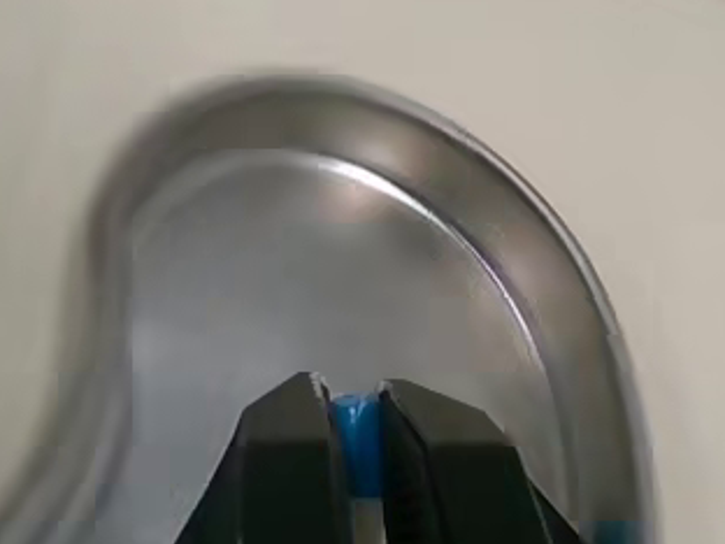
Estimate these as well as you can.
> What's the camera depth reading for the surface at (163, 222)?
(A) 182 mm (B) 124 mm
A
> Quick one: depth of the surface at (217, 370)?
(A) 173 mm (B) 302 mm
A
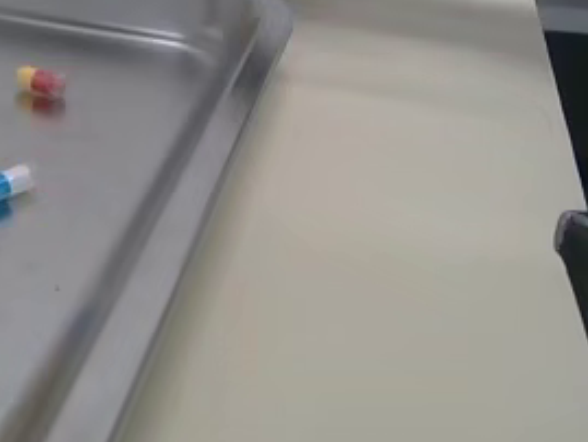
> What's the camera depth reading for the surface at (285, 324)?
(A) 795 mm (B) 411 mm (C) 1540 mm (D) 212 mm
D
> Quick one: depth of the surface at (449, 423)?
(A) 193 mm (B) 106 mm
A
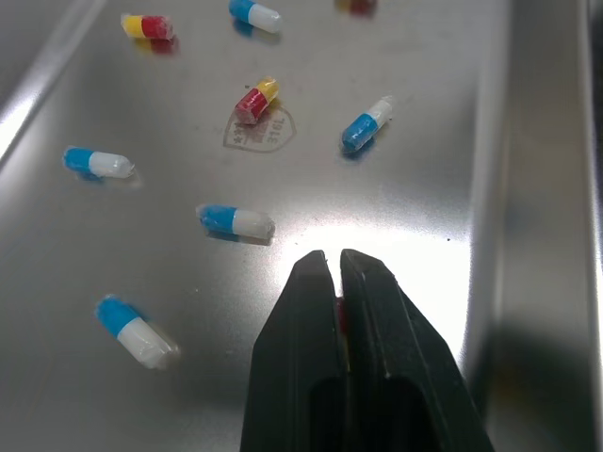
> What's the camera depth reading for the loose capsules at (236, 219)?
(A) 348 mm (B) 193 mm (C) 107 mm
C
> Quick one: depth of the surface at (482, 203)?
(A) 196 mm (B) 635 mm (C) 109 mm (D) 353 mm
C
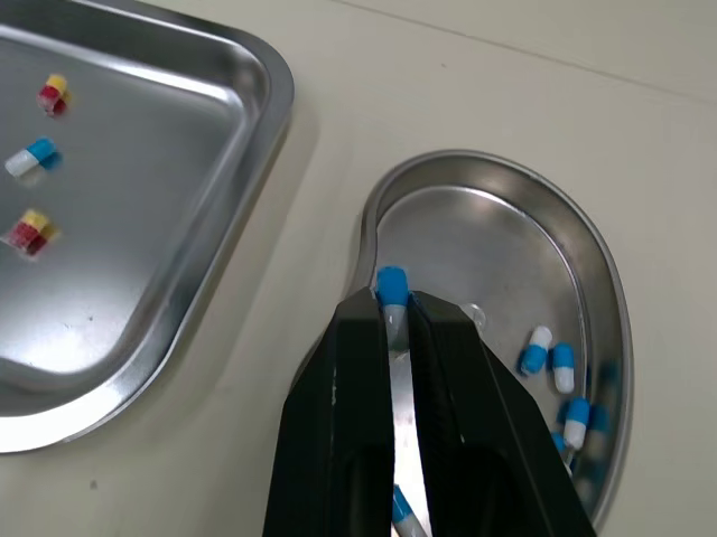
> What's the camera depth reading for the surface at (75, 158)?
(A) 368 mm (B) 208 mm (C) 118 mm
B
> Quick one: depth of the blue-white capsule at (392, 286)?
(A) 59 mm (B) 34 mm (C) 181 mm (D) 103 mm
D
